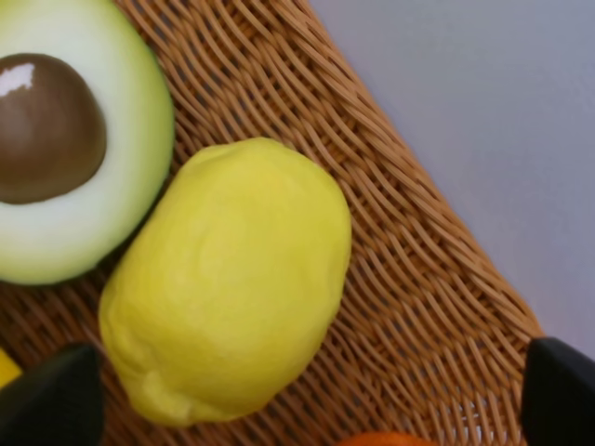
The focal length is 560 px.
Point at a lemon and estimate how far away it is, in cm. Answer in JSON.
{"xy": [228, 280], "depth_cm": 13.3}
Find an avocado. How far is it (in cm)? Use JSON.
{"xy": [65, 139], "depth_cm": 13.4}
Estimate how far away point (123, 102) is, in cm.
14.6
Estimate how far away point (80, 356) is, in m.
0.109
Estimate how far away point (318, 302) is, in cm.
14.3
